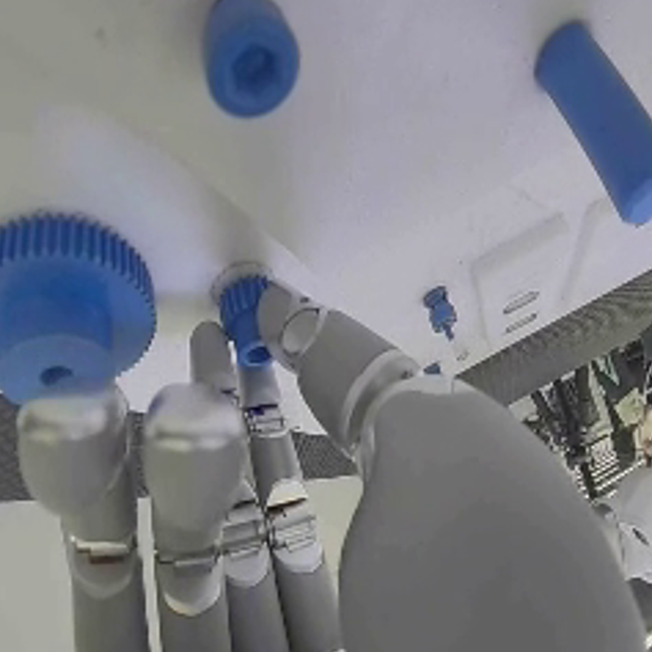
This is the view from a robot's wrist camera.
The real-world distance between the holed blue cylinder near column 251, row 50 and the blue rod near column 609, row 119 is approximately 6.8 cm.
The real-world distance between the small blue peg near column 243, row 303 and the blue gear near column 48, row 295 is approximately 5.9 cm.
The real-world distance between the spot at pixel column 447, row 292 and the spot at pixel column 262, row 152 is approximately 13.0 cm.
The real-world distance between the spot at pixel column 331, row 147 and the spot at pixel column 526, row 213 is approximately 10.8 cm.
The real-world distance between the spot at pixel column 42, row 606 and the spot at pixel column 543, row 281 is approximately 105.1 cm.
From where the picture was taken, the small blue peg near column 243, row 303 is about 12.2 cm away.
